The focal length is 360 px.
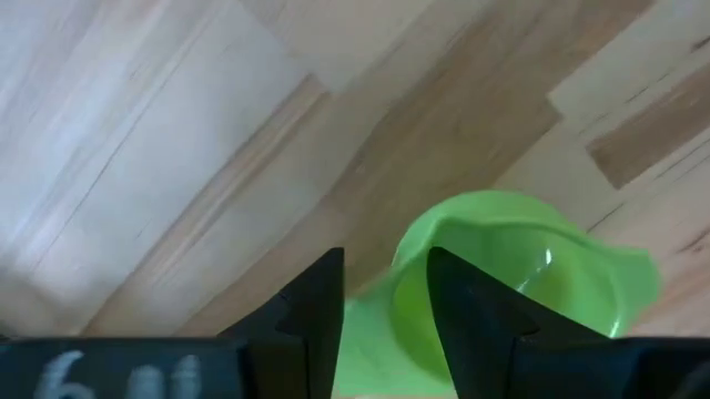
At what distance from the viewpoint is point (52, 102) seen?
11.4cm

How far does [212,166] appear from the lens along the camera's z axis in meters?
0.121

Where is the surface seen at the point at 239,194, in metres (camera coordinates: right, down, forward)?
(-0.041, -0.003, 0.125)

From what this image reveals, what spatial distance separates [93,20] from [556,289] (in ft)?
0.519

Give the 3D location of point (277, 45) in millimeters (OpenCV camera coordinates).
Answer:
(-24, -47, 106)

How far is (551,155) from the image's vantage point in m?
0.118

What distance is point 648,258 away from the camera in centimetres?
13.2

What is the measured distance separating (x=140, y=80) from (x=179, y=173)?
3.1 cm

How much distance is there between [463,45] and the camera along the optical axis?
105 mm

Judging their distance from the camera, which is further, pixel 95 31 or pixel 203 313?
pixel 203 313

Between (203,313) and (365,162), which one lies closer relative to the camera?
(365,162)

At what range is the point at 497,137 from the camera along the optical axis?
0.116 m

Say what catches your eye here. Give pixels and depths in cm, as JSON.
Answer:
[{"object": "green cup", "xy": [521, 266], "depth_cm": 10.8}]

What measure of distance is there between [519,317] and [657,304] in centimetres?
11.7

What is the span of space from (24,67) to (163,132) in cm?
4.4

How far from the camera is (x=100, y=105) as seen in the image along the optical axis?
0.114m

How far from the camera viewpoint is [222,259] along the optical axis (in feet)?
0.445
